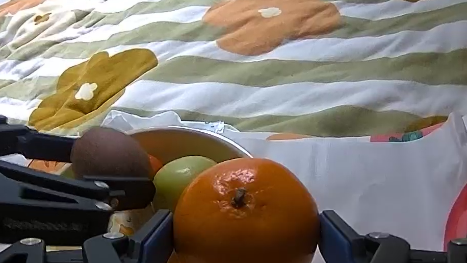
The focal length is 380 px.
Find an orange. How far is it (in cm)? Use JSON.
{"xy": [244, 222], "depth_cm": 11.8}
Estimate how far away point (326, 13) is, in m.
0.742
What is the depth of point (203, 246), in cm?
11.9
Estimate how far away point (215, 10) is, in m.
0.818
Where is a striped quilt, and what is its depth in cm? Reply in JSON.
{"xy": [315, 30], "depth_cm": 70.9}
